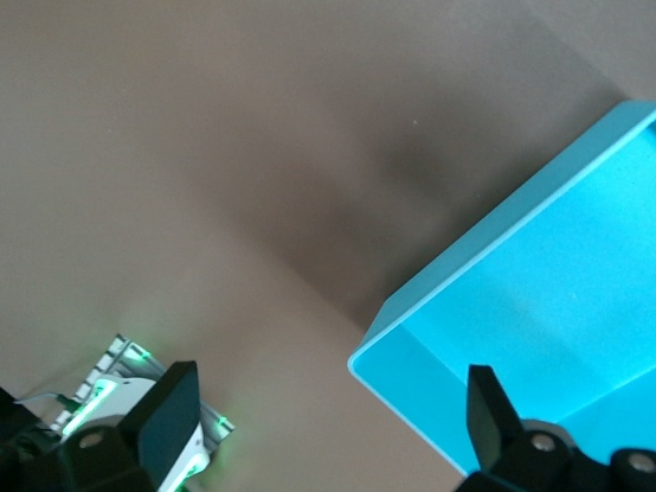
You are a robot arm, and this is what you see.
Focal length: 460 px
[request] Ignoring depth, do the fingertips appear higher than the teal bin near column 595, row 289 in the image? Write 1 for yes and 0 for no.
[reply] 0.
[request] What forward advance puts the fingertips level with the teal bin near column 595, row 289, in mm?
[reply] Estimated 253 mm.
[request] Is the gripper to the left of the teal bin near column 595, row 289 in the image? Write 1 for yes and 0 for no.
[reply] 1
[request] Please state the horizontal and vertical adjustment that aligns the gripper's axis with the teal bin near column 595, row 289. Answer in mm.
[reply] Move 224 mm right and 44 mm down.
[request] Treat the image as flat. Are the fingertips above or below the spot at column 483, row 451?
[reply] The fingertips appear above the spot at column 483, row 451 in the image.
